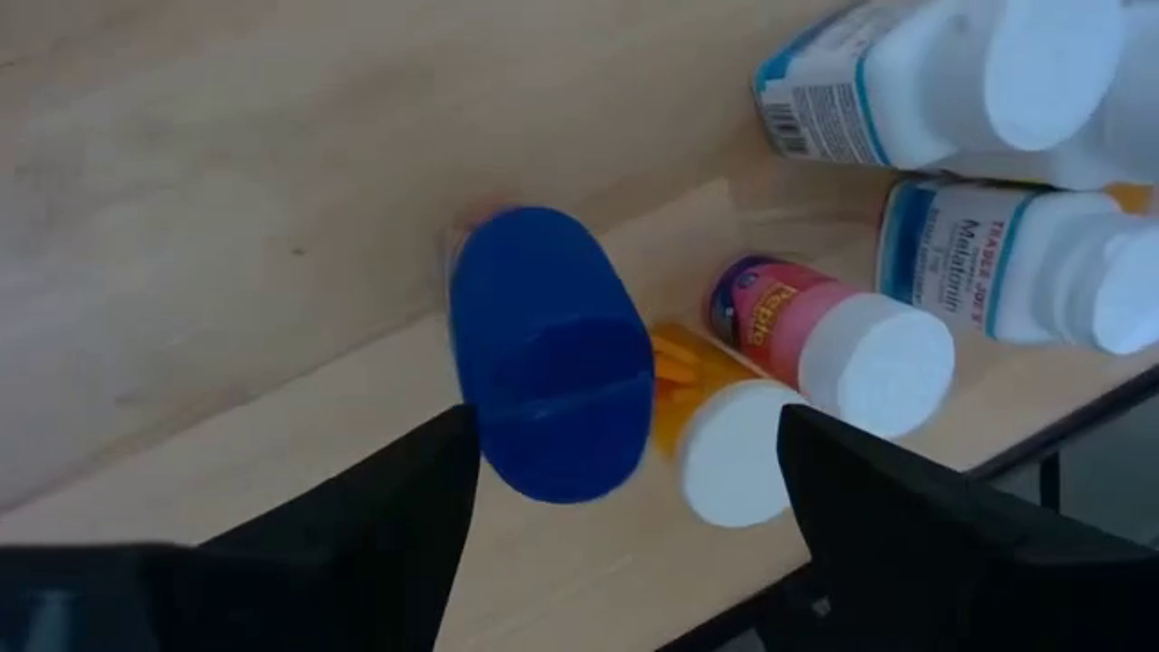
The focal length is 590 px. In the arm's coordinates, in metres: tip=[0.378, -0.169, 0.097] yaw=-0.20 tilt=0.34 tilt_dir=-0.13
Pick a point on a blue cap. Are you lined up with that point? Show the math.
Blue cap: at (549, 334)
Spot straight below the gripper: (621, 415)
Error right in the picture ≈ -0.015 m
Error up in the picture ≈ 0.018 m
Picture right, in the arm's axes = (cos(yaw), sin(yaw)) = (cos(-0.20), sin(-0.20)) = (0.980, -0.199)
Picture up, in the arm's axes = (-sin(yaw), cos(yaw)) = (0.199, 0.980)
Move = error right × picture right + error up × picture up = -0.015 × (0.980, -0.199) + 0.018 × (0.199, 0.980) = (-0.011, 0.021) m
Goal = tip + move = (0.378, -0.169) + (-0.011, 0.021) = (0.367, -0.148) m
Distance to move = √((-0.011)² + 0.021²) = 0.024 m
Lined up (within 0.02 m)? 0.024 ≥ 0.02, so no
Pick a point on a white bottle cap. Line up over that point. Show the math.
White bottle cap: at (1024, 62)
Spot straight below the gripper: (621, 415)
Error right in the picture ≈ 0.094 m
Error up in the picture ≈ 0.068 m
Picture right, in the arm's axes = (cos(yaw), sin(yaw)) = (cos(-0.20), sin(-0.20)) = (0.980, -0.199)
Picture up, in the arm's axes = (-sin(yaw), cos(yaw)) = (0.199, 0.980)
Move = error right × picture right + error up × picture up = 0.094 × (0.980, -0.199) + 0.068 × (0.199, 0.980) = (0.106, 0.048) m
Goal = tip + move = (0.378, -0.169) + (0.106, 0.048) = (0.484, -0.121) m
Distance to move = √(0.106² + 0.048²) = 0.116 m
Lined up to begin with (within 0.02 m)? 0.116 ≥ 0.02, so no
